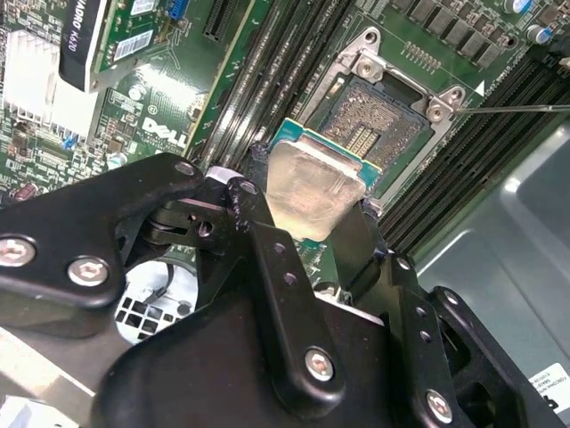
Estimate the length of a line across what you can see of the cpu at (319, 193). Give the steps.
Real size ≈ 4.0 cm
Edges: (267, 164), (348, 209)
Size in the image = √((348 − 267)² + (209 − 164)²) = 93 px
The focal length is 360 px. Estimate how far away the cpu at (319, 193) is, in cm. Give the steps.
Depth = focal length × real size / size in the image = 360 × 4.0 / 93 = 15.5 cm
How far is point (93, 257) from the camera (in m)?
0.063
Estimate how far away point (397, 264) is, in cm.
11.8
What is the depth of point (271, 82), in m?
0.182
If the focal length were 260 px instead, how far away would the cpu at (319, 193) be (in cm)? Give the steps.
Depth = focal length × real size / size in the image = 260 × 4.0 / 93 = 11.2 cm
